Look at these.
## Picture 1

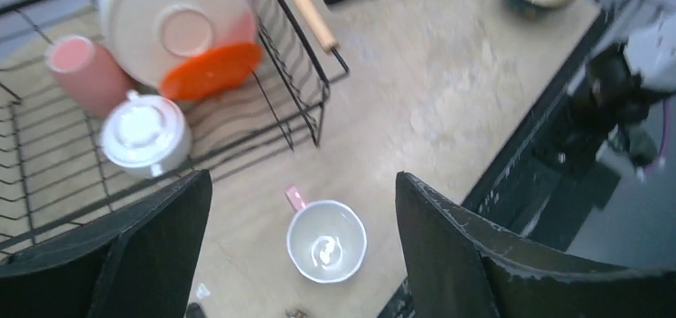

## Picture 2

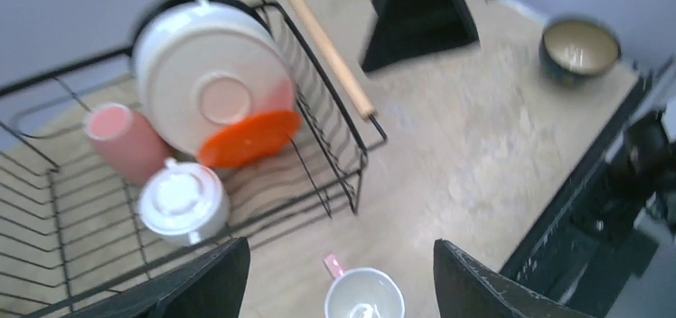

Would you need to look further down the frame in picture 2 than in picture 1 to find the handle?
yes
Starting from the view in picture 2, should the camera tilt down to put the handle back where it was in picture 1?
yes
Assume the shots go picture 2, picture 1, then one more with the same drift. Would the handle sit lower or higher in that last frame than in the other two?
higher
